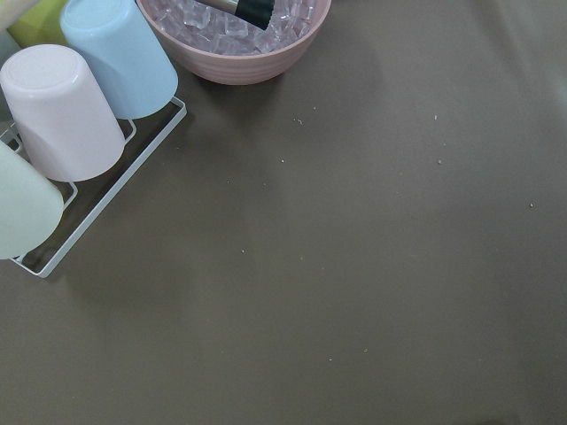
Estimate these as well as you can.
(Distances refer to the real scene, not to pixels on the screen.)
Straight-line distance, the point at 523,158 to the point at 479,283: 17.1 cm.
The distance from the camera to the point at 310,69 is 50.1 cm.
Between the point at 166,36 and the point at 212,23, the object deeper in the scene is the point at 212,23.
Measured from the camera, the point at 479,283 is 43.0 cm away.
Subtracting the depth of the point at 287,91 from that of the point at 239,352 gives -10.3 cm.
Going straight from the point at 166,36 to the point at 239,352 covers 29.9 cm.
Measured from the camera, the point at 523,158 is 48.8 cm away.
